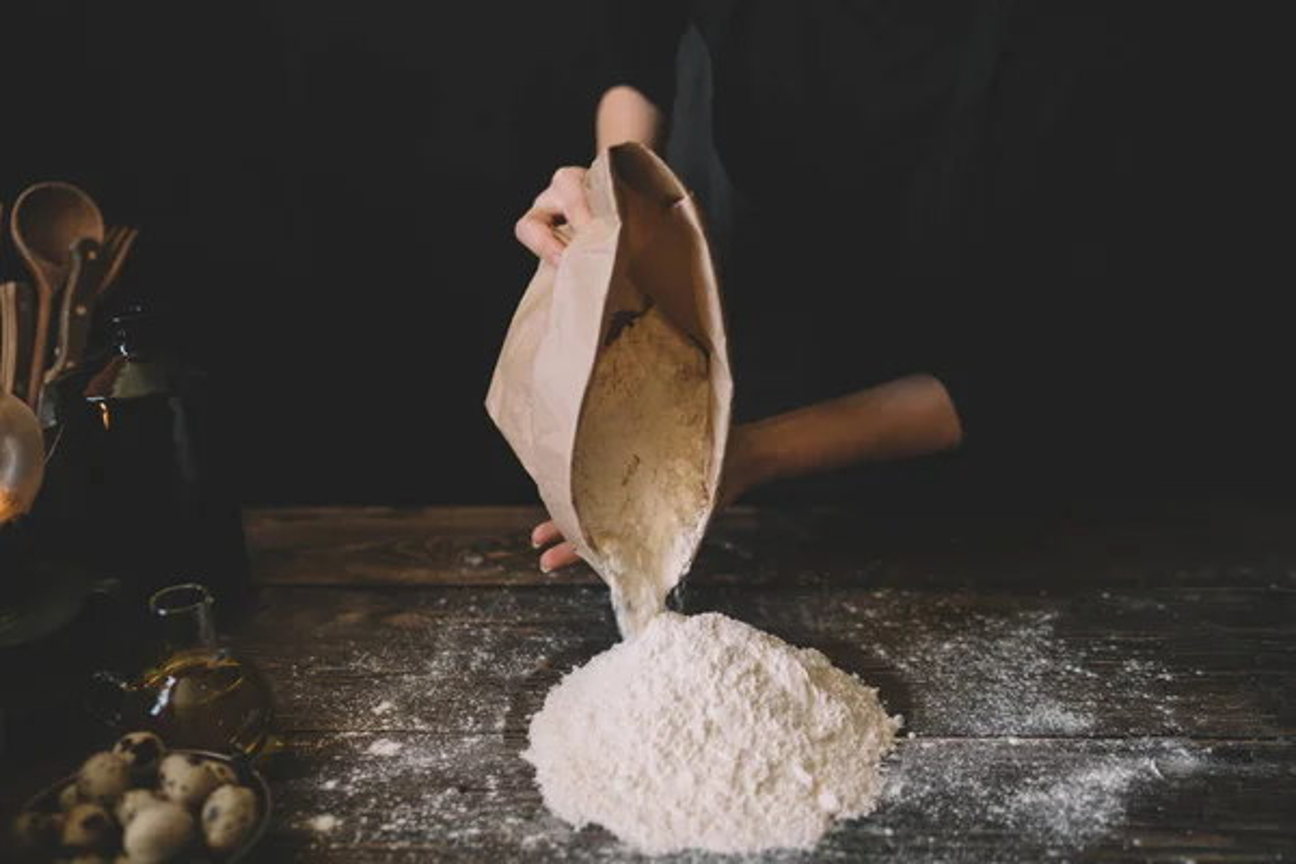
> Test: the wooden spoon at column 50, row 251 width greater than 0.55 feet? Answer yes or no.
no
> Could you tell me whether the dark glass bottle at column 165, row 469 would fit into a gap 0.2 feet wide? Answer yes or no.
no
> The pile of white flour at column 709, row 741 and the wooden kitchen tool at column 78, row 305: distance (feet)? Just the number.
2.0
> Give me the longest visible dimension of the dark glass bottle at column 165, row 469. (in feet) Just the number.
0.8
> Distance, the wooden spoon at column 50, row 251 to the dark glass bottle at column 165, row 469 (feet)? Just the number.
0.8
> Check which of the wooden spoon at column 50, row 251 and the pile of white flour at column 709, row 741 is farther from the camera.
wooden spoon
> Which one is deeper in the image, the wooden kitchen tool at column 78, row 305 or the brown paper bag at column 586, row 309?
wooden kitchen tool
